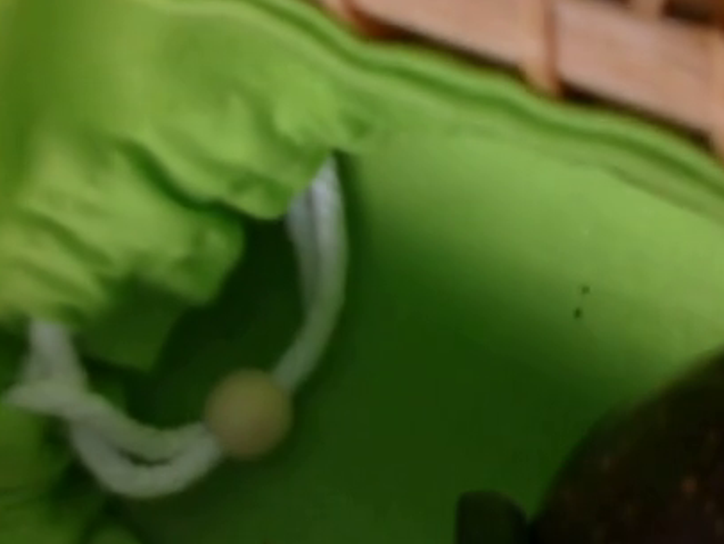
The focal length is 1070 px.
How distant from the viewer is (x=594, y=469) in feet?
0.33

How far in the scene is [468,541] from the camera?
0.10 m

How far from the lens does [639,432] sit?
0.10 m

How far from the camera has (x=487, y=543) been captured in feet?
0.33

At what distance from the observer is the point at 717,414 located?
0.09m

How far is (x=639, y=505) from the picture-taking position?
3.60 inches

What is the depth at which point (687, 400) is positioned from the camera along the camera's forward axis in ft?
0.31

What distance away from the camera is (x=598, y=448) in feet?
0.34
